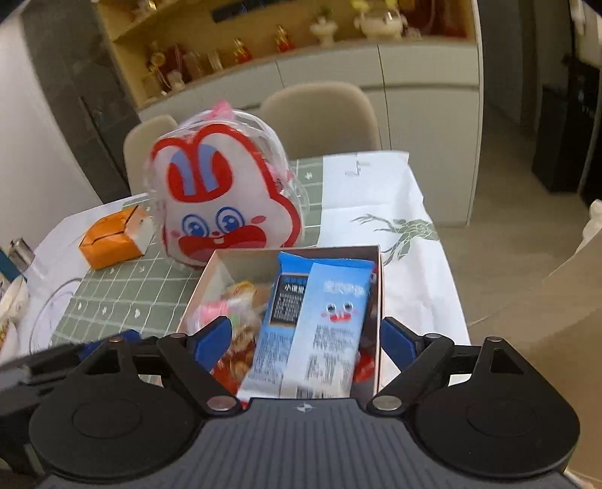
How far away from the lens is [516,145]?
1789 mm

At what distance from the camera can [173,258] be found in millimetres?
371

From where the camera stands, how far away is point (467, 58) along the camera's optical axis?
0.762 metres

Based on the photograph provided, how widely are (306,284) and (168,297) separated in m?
0.248

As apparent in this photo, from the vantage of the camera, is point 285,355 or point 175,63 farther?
point 175,63

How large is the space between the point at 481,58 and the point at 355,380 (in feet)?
4.010

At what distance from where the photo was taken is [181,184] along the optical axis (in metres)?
0.298

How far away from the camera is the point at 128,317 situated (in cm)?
36.5

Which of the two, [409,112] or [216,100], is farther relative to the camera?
[216,100]

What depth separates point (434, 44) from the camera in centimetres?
77.0

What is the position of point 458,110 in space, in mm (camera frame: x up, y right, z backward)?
(601, 647, -932)

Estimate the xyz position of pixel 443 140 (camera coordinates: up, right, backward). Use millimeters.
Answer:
(500, 607, -1049)

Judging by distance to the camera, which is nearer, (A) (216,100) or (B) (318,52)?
(B) (318,52)

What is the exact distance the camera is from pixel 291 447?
0.143 ft

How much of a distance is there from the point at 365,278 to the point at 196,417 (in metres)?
0.205

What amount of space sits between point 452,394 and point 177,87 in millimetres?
1605

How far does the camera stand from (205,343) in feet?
0.343
